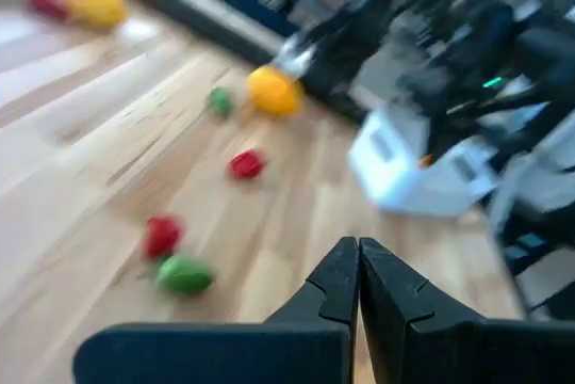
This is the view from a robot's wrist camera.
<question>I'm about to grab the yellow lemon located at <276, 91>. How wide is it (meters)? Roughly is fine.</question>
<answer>0.08</answer>
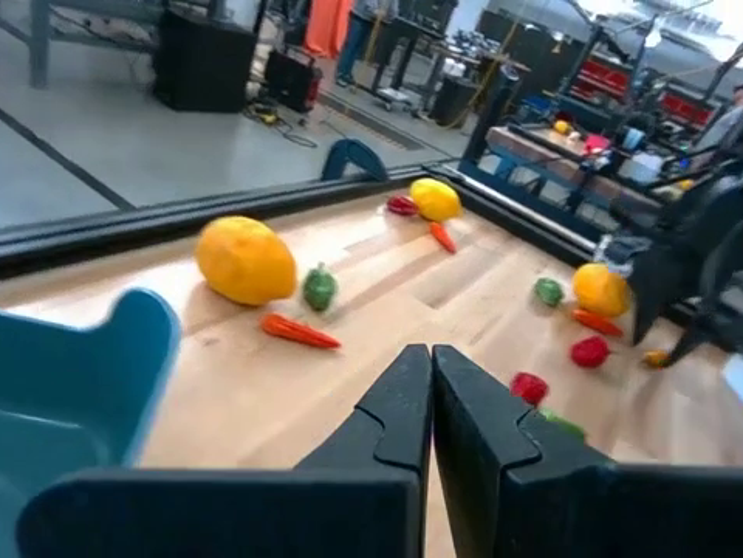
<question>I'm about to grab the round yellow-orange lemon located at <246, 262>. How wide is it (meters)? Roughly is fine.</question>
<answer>0.07</answer>
